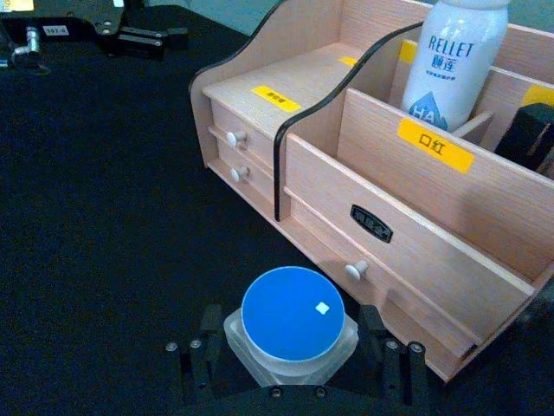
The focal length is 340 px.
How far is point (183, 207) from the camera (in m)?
0.309
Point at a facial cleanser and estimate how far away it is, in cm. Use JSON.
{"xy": [454, 61], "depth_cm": 19.0}
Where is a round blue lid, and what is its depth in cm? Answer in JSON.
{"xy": [293, 316], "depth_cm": 17.4}
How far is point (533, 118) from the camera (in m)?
0.182
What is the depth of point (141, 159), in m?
0.360
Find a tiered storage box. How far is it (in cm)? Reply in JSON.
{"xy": [381, 173], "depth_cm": 25.3}
